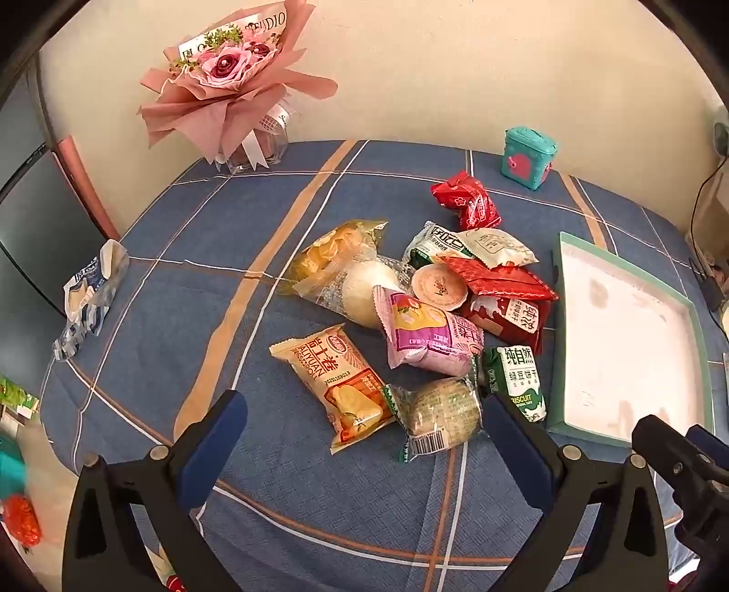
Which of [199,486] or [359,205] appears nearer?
[199,486]

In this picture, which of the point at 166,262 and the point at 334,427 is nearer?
the point at 334,427

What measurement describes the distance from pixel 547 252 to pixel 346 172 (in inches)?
12.54

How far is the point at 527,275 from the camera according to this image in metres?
0.25

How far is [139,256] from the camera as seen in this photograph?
0.35 meters

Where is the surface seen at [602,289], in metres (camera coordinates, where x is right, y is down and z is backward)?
(0.293, -0.029, -0.250)

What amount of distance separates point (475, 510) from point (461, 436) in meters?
0.06

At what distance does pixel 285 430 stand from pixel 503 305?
0.21 metres

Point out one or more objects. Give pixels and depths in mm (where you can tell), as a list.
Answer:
- clear-wrapped cake (442,410)
- tan roll pack (337,383): 188 mm
- pink bouquet (228,82)

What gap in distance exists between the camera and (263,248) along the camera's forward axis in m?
0.32

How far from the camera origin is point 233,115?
31.8cm

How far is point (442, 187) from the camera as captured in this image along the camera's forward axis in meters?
0.29

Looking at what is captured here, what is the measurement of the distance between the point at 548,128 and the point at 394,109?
1.037ft

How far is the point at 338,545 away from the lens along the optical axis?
0.490ft

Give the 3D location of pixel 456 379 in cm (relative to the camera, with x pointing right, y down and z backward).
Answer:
(6.4, 4.5, -18.0)

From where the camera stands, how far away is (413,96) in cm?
41.7

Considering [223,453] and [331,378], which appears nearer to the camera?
[223,453]

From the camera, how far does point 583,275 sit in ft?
0.86
